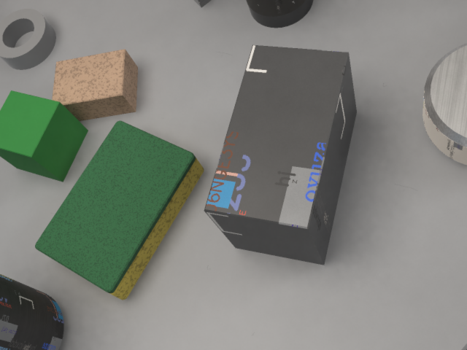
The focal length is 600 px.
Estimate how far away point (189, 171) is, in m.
0.44
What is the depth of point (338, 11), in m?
0.49
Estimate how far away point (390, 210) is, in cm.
40.9
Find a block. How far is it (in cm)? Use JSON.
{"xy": [39, 135], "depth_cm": 45.0}
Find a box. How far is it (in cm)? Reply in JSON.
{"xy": [285, 153], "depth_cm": 35.8}
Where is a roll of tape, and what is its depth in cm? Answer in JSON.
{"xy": [33, 47], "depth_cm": 52.9}
